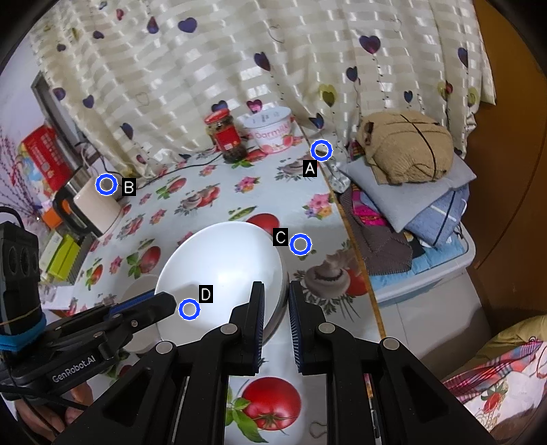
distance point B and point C 79.5cm
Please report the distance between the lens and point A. 58.6cm
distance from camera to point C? 29.4cm
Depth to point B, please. 62.5cm
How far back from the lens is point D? 16.0cm
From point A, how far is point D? 57.0cm
